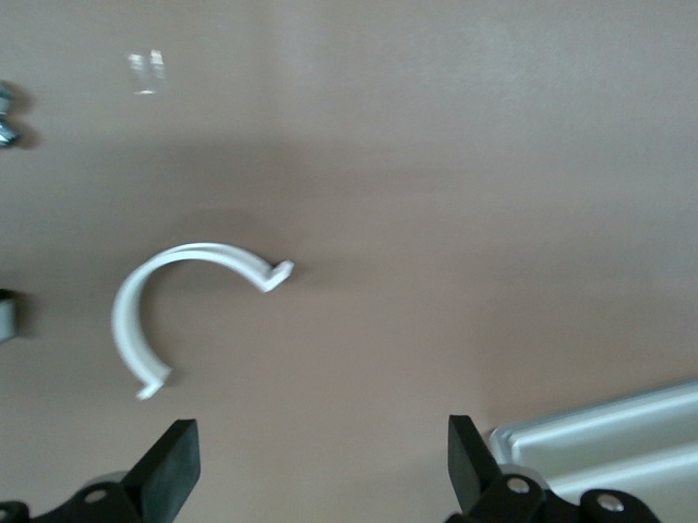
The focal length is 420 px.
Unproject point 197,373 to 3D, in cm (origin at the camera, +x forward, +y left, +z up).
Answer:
(43.0, 15.8, -10.9)

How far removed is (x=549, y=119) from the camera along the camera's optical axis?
1.160ft

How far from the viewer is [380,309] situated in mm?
412

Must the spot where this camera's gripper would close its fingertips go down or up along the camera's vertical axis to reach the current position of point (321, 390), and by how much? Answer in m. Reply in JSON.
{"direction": "down", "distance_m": 0.068}

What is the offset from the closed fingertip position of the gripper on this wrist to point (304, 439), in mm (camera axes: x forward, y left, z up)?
(301, 42, -129)

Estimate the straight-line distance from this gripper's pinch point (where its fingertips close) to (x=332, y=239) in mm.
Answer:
237

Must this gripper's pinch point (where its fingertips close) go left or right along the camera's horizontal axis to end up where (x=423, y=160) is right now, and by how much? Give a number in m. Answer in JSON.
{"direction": "right", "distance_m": 0.071}

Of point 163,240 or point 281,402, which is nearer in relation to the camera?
point 163,240

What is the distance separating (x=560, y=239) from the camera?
0.39m

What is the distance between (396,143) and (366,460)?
34.7cm

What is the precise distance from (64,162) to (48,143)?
19mm

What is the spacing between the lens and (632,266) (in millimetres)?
404

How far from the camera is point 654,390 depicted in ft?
1.48

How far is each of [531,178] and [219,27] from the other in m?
0.28

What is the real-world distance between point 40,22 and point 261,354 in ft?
1.07

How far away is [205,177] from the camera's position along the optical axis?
36.1 centimetres

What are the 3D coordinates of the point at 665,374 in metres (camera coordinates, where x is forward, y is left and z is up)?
(0.450, -0.336, -0.116)

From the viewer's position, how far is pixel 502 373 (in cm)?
44.2

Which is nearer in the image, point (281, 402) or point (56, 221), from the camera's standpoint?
point (56, 221)

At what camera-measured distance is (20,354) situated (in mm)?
416

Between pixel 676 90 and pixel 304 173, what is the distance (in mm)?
318

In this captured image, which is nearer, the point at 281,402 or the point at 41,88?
the point at 41,88

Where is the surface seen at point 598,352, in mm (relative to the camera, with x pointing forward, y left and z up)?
(437, -256, -90)

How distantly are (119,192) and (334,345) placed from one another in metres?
0.24

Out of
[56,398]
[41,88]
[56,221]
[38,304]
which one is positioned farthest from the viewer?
[56,398]

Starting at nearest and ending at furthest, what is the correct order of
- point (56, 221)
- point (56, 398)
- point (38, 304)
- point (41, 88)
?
point (41, 88) < point (56, 221) < point (38, 304) < point (56, 398)

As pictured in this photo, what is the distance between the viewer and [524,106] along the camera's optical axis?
0.35 meters
